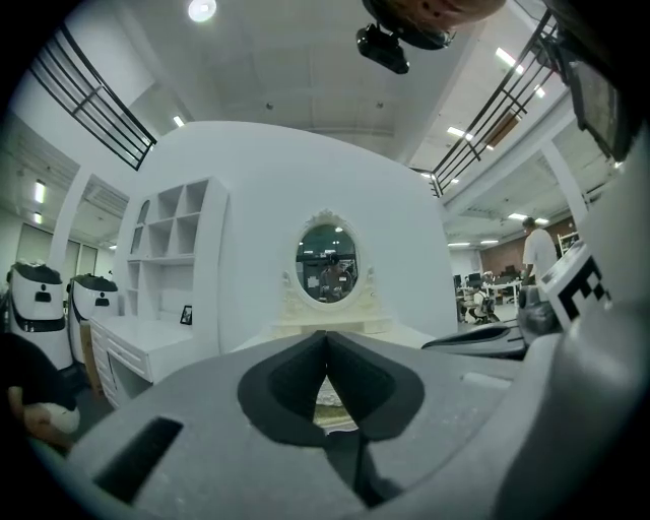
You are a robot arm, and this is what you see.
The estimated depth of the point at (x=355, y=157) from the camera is 129 cm.
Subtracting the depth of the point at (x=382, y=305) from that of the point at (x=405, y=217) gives 16 cm.
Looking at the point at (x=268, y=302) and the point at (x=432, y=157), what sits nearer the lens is the point at (x=268, y=302).
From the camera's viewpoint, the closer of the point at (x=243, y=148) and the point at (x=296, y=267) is the point at (x=296, y=267).
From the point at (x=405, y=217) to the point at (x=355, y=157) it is 73 cm.
